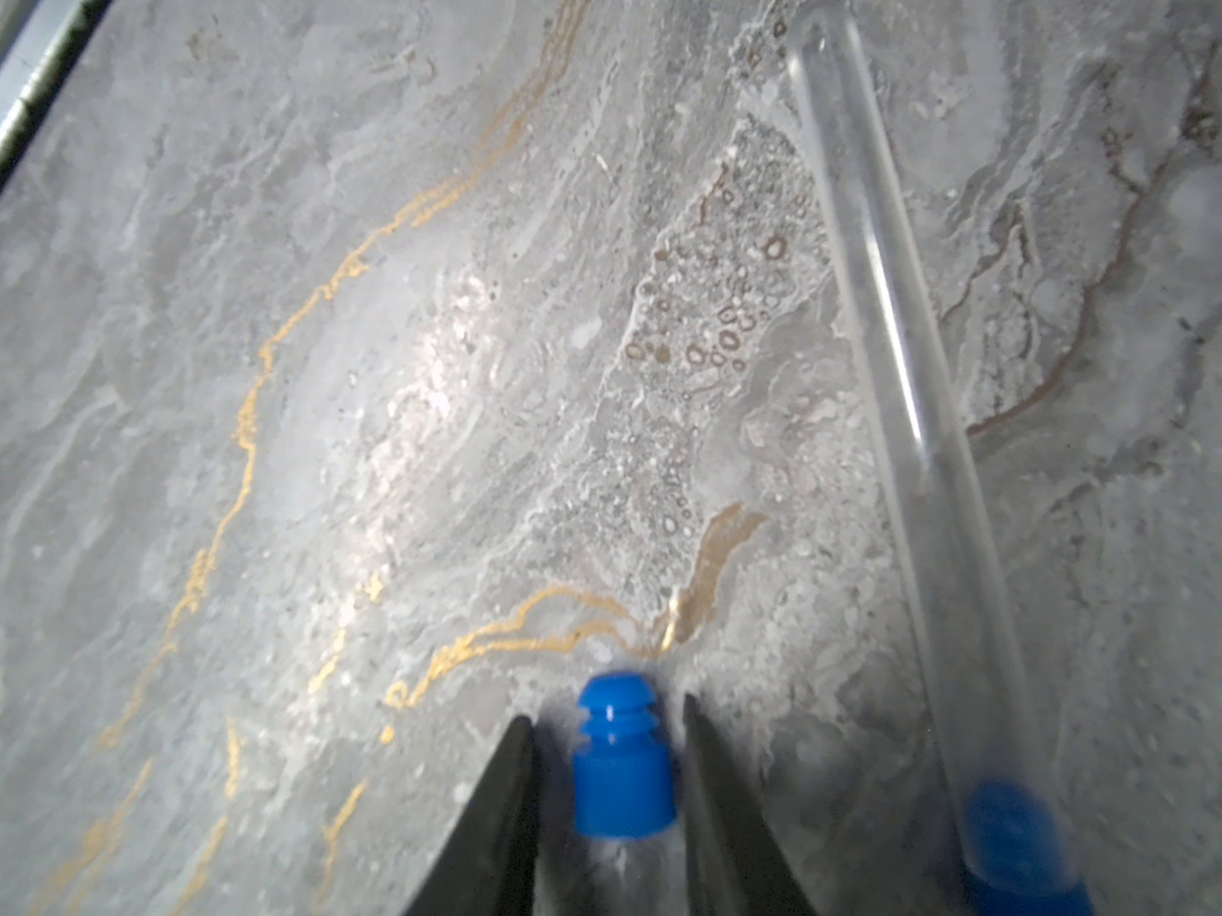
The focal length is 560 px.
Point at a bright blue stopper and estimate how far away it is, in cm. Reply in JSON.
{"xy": [622, 776], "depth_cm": 8.8}
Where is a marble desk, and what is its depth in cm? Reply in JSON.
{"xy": [279, 382], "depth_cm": 10.8}
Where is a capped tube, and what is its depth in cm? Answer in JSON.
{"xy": [905, 382], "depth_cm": 10.5}
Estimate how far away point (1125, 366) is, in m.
0.105
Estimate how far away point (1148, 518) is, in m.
0.101
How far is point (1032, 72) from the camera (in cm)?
11.5
